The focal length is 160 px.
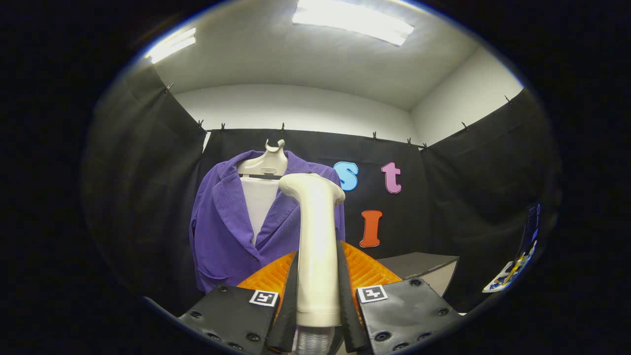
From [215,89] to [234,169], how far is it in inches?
118.09

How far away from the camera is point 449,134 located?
4.970 feet

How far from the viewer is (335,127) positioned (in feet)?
6.82

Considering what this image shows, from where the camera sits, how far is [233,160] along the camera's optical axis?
1.423 feet

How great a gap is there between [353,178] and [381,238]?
55.9 cm

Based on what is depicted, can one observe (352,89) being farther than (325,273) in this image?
Yes

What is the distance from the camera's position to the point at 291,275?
0.09m

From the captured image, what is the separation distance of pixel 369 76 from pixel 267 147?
2.38m

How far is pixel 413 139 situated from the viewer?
88.08 inches

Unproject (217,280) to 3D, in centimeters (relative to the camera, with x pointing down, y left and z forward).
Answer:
(29.8, 27.4, 28.7)

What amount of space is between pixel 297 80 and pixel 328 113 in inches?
35.37

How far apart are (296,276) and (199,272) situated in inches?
16.59

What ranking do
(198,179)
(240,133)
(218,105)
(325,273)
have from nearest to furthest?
(325,273) → (198,179) → (240,133) → (218,105)

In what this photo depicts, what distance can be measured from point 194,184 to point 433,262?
1.66 meters

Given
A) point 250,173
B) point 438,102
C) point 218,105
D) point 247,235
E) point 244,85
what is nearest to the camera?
point 247,235

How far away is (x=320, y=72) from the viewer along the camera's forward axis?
6.198 ft

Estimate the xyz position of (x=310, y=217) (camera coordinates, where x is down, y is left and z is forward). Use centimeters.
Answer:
(3.3, 0.8, 13.8)

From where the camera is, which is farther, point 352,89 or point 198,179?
point 352,89

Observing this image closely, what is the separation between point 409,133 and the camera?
2.27 m

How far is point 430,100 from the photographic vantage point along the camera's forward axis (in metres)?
1.76

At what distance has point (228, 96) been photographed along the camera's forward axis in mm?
1974

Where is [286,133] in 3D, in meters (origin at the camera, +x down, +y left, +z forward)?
(-0.486, 0.283, 1.291)

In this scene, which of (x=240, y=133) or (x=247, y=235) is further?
(x=240, y=133)
